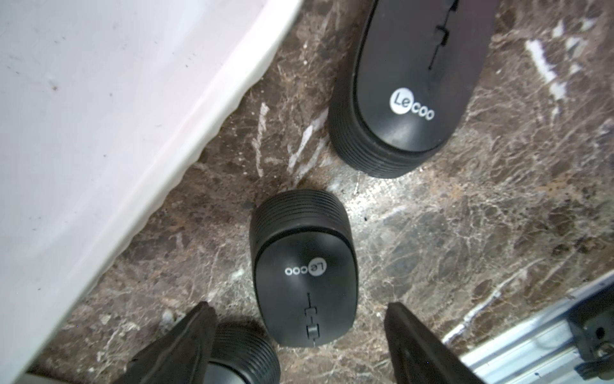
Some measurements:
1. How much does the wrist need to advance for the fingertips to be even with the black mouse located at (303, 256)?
17 mm
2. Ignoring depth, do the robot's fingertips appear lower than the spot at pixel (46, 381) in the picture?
no
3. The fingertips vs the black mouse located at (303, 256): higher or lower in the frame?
lower
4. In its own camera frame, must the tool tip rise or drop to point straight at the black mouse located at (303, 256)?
up
